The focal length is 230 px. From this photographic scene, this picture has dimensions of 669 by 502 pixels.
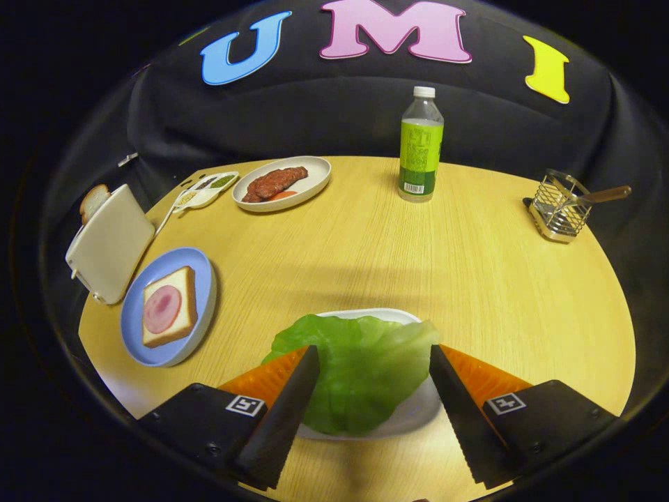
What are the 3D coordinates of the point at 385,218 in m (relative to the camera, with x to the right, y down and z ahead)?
(0.074, -0.055, 0.326)

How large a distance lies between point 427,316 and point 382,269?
0.266ft

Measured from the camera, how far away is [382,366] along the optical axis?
150 mm

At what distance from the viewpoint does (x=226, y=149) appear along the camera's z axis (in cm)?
64.5

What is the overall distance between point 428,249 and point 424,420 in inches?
8.62

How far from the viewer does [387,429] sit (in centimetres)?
12.1

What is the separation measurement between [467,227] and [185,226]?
21.47 inches

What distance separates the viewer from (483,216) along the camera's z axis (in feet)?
0.985

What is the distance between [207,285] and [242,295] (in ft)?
0.179

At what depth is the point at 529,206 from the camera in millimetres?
289

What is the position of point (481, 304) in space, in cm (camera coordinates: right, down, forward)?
(14.9, 6.3, 19.4)

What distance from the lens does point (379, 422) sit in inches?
4.73

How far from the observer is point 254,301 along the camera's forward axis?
0.248m

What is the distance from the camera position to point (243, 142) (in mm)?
609

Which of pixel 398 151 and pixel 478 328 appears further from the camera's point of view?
pixel 398 151

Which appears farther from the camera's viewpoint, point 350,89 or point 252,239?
point 350,89

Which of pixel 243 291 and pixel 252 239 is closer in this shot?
pixel 243 291
